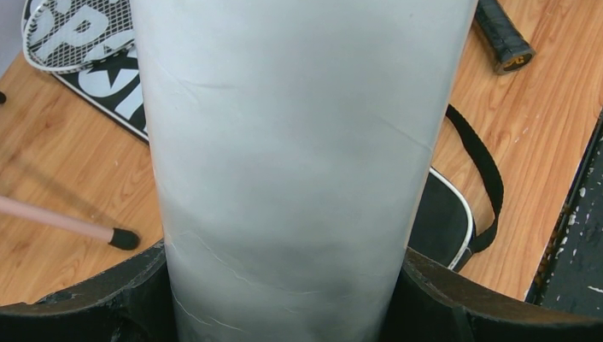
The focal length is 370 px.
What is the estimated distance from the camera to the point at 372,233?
0.243 ft

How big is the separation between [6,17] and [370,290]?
27.16 inches

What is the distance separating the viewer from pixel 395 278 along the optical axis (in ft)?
0.304

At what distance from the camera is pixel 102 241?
0.376 m

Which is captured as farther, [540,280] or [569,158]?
[569,158]

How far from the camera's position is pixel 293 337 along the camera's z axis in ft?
0.268

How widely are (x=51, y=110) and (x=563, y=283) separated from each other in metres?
0.580

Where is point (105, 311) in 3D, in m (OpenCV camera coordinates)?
(-0.035, 0.025, 0.064)

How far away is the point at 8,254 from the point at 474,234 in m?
0.484

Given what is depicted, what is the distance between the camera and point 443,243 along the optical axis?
275mm

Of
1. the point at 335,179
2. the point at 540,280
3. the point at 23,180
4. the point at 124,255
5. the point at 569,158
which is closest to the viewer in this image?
the point at 335,179

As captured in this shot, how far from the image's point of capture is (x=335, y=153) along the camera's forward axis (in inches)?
2.47

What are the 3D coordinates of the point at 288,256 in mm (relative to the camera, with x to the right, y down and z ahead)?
(-3, 17, 71)

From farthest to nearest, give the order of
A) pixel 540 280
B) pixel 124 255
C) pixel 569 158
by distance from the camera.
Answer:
1. pixel 124 255
2. pixel 569 158
3. pixel 540 280

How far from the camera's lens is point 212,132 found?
0.062m

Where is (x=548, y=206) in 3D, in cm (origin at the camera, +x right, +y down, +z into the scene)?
(18.9, 2.7, 28.8)

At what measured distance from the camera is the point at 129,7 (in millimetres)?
492

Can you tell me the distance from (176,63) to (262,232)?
3.3cm

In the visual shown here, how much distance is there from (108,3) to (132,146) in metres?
0.235

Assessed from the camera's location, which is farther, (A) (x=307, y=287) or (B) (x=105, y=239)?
(B) (x=105, y=239)

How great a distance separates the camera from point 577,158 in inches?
11.64

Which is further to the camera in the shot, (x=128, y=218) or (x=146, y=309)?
(x=128, y=218)

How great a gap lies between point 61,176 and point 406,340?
1.503 feet
